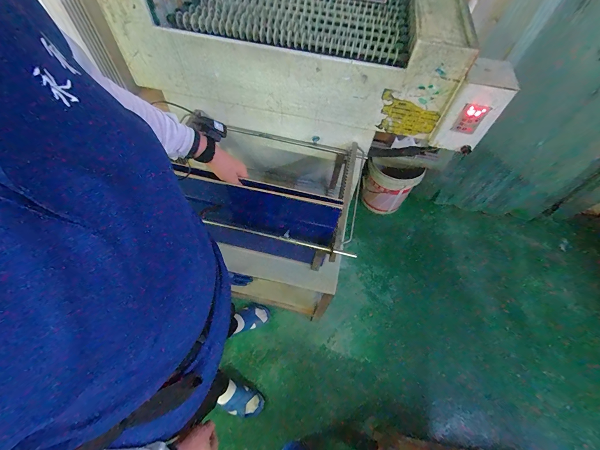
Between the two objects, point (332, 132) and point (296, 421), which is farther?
point (296, 421)

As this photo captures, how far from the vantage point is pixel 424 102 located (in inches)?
29.78

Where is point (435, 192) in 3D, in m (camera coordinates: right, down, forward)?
(0.794, -0.192, 1.601)

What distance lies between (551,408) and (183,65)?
6.144 feet

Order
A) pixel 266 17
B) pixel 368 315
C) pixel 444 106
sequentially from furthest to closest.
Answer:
pixel 368 315, pixel 266 17, pixel 444 106

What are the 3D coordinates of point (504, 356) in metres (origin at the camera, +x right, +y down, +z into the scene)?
(0.937, 0.604, 1.251)

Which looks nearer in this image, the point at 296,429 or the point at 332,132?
the point at 332,132

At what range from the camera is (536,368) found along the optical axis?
1204mm

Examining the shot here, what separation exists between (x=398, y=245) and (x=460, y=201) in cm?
42.6

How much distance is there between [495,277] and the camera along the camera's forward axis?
54.99 inches

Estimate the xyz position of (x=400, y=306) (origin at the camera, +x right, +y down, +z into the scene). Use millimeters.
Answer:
(523, 424, 1420)

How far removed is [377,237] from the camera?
1.62m

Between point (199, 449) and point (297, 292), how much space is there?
2.620 feet

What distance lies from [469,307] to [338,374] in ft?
2.44

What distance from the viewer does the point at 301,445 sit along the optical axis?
101.7cm

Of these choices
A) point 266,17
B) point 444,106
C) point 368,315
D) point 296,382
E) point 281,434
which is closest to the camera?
point 444,106

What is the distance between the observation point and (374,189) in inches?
60.67

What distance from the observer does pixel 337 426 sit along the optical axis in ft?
3.53

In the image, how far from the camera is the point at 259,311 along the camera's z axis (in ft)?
4.34

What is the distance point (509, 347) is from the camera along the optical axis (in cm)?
126.6

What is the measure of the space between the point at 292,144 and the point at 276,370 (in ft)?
3.14

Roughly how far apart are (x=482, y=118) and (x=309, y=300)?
2.969 feet
